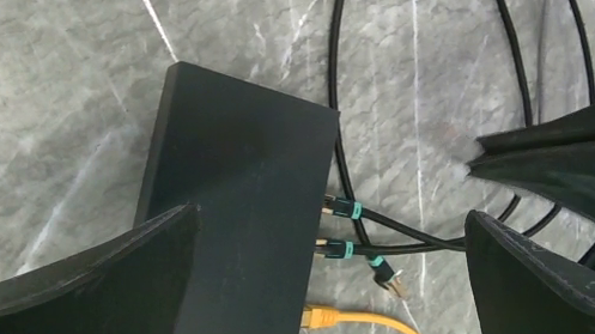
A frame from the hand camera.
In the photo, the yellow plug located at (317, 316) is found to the left of the gripper.
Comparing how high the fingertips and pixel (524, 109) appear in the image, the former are lower.
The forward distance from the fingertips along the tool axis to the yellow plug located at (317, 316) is 3 centimeters.
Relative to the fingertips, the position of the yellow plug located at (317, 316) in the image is lower.
